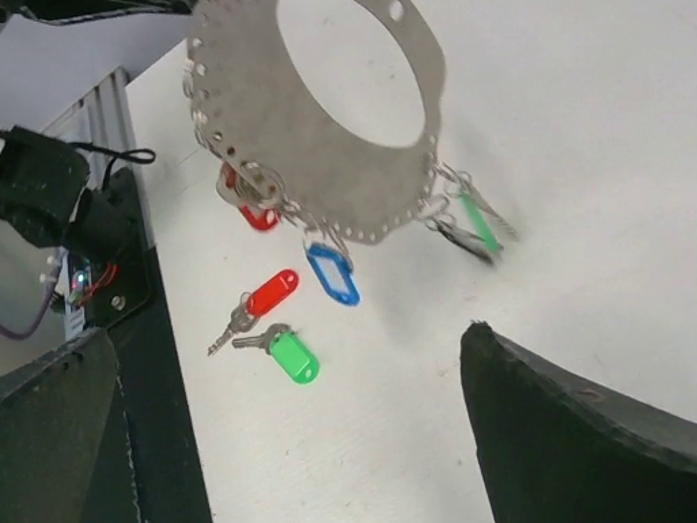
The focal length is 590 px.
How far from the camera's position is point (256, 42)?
0.804 feet

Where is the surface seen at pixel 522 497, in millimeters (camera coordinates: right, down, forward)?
(32, 44, 112)

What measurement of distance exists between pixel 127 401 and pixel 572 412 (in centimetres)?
45.8

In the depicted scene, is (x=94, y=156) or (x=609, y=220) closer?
(x=609, y=220)

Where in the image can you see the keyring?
(252,141)

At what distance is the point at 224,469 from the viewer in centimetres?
41.1

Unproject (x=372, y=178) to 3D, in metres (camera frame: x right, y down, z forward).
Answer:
(0.011, -0.039, 0.282)

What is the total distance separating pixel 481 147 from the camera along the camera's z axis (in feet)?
1.450

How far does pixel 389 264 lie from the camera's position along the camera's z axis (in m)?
0.430

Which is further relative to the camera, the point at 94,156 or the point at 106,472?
the point at 94,156

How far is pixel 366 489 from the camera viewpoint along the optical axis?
1.185 ft

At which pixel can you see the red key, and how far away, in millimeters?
[269,294], 461 millimeters

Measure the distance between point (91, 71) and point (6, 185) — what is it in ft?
1.172

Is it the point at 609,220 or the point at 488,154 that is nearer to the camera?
the point at 609,220

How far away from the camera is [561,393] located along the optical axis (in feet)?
0.330

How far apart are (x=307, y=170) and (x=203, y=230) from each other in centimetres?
29.8

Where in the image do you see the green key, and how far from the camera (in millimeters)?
(294, 355), 425 millimeters

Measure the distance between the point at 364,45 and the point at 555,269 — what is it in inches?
11.70

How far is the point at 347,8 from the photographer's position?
595mm

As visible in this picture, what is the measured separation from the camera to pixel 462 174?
0.434 m
